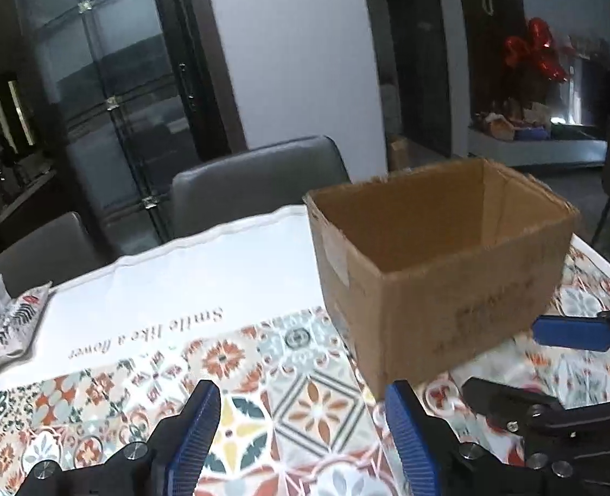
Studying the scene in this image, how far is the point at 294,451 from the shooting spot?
260 mm

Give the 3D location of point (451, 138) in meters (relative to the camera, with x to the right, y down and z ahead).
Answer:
(1.280, -1.007, 2.654)

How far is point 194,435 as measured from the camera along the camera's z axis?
3.45 inches

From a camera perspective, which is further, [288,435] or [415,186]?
[415,186]

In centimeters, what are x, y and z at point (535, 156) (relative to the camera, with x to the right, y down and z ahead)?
(175.2, -78.4, 206.5)

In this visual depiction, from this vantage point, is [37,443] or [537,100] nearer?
[37,443]

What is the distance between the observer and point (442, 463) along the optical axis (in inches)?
2.79

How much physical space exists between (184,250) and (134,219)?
108.7 centimetres

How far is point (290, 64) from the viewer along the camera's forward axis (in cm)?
120.1

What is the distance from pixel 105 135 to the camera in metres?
1.25

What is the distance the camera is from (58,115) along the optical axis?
3.658 ft

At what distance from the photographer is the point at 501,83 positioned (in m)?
2.11

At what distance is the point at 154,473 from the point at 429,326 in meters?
0.22

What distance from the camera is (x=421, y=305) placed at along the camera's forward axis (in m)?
0.22

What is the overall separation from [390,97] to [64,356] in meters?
3.69

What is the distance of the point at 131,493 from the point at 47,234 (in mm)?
869

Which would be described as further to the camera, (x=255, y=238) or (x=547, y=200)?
(x=255, y=238)
